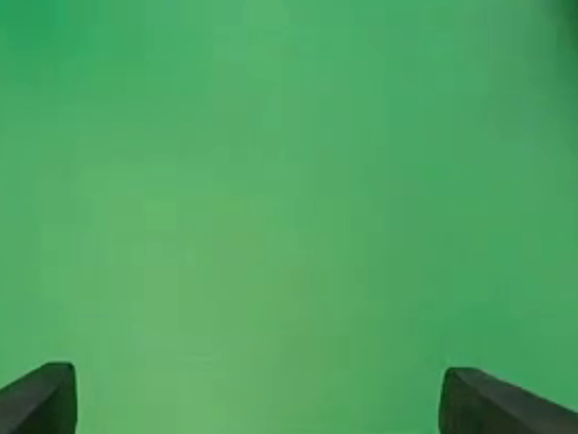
From the camera's viewpoint, the farther of the spot at pixel (478, 426) and the spot at pixel (284, 357) is the spot at pixel (284, 357).
The range from the camera to the spot at pixel (536, 59) is 9.8 inches.
The range from the camera to the spot at pixel (170, 276) is 9.7 inches.
The range from the camera to the spot at pixel (413, 149) is 9.7 inches.
In camera coordinates, the spot at pixel (424, 417) has a depth of 8.6 inches.
